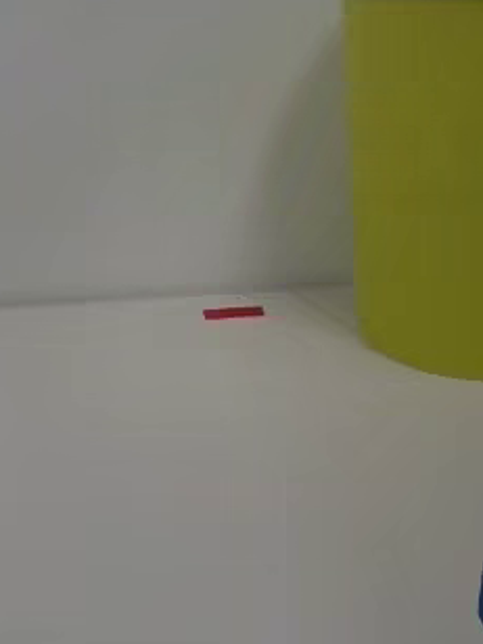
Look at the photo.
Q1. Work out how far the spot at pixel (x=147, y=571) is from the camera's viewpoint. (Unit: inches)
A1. The spot at pixel (x=147, y=571) sits about 14 in away.

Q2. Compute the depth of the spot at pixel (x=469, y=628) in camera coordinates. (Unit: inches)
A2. The spot at pixel (x=469, y=628) sits about 13 in away.

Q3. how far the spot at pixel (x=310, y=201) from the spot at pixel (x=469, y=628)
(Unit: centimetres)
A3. About 39 cm apart.

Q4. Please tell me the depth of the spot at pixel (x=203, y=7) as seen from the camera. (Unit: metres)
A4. Maybe 0.58 m.

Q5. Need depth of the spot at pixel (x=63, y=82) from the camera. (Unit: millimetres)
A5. Roughly 584 mm.

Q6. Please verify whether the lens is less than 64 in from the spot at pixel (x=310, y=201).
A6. yes

